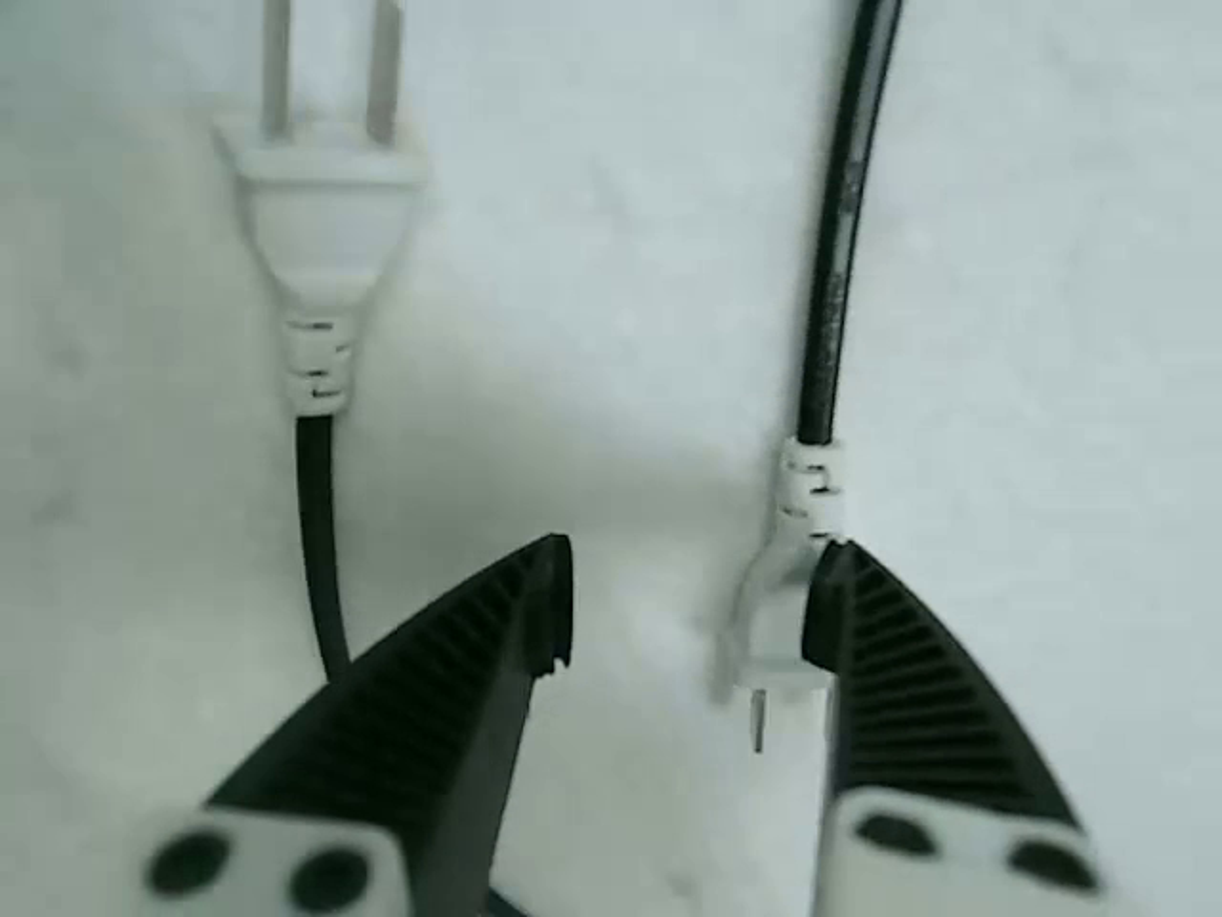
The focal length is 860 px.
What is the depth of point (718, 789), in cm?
16.3
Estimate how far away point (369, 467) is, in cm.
13.9
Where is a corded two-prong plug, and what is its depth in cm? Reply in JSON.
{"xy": [760, 640], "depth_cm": 14.1}
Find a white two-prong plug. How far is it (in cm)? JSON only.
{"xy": [329, 190], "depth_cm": 10.8}
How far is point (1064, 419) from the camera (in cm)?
12.9
